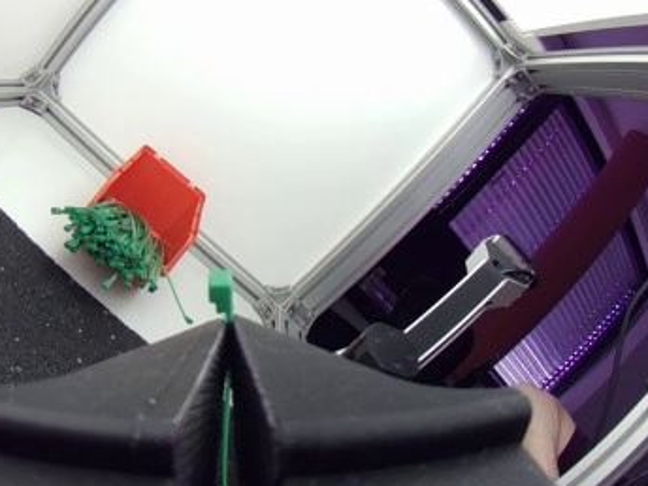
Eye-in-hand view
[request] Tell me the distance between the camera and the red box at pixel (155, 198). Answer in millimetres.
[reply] 701 millimetres
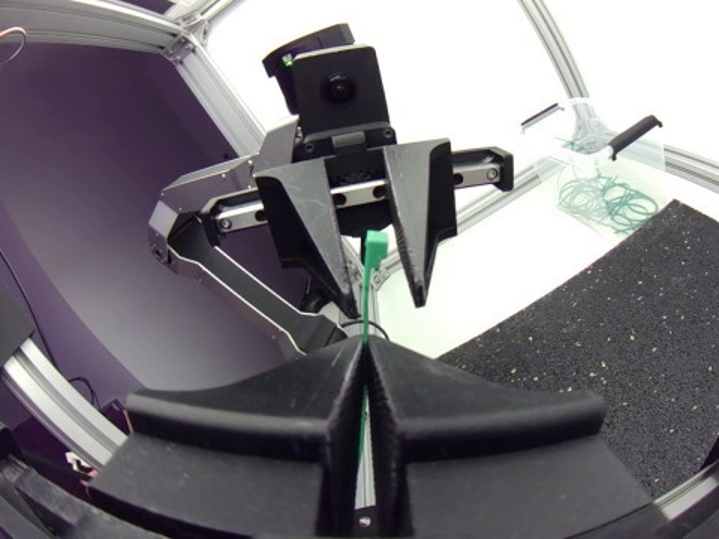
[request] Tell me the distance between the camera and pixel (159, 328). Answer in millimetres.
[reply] 1415 millimetres
